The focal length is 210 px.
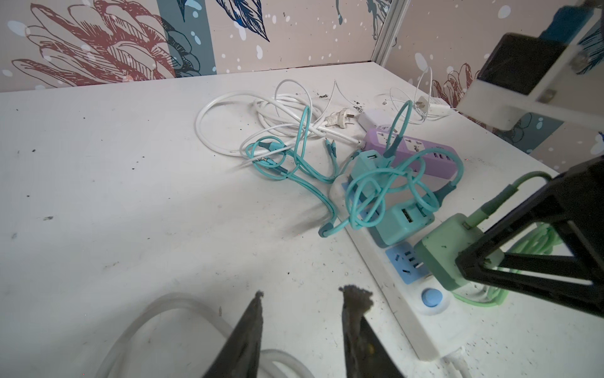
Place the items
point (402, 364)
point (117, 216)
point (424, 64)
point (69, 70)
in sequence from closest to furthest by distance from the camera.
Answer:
point (402, 364)
point (117, 216)
point (69, 70)
point (424, 64)

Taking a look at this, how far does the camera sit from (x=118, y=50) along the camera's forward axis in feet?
1.261

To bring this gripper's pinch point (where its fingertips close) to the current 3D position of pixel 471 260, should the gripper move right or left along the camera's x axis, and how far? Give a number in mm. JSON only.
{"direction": "right", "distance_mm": 124}

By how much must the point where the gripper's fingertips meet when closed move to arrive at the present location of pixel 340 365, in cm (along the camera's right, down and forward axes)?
(3.3, 8.8, 8.0)

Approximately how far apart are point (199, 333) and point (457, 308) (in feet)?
0.736

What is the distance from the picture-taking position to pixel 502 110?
0.131 meters

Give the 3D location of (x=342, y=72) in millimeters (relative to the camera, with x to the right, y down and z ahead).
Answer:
(117, -295, 601)

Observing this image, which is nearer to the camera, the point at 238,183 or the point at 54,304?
the point at 54,304

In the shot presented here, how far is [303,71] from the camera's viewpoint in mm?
556

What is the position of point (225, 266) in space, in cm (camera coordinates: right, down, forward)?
(-7.4, 7.4, 20.8)

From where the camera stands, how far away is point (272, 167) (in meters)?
0.287

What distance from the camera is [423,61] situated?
0.659 m

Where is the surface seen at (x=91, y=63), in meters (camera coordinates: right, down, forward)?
(-0.371, -0.199, 0.374)

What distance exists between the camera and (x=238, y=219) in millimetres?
243

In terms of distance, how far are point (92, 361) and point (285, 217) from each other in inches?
7.26

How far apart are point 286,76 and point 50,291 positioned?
0.506 metres

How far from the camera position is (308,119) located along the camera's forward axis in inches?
13.94

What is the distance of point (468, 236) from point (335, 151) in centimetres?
22.1

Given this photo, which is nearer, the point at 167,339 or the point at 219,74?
the point at 167,339

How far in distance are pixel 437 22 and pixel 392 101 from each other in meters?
0.289

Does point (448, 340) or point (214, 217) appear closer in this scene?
point (448, 340)

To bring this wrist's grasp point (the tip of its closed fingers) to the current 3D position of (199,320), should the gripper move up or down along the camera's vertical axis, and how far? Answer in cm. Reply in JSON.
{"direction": "down", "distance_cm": 5.5}

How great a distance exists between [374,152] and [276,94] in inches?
10.95

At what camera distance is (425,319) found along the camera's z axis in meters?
0.182

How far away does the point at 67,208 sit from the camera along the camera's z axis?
0.710 feet

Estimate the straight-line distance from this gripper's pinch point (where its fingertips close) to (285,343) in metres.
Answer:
0.111

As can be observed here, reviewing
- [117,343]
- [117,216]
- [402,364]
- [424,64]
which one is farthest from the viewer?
[424,64]
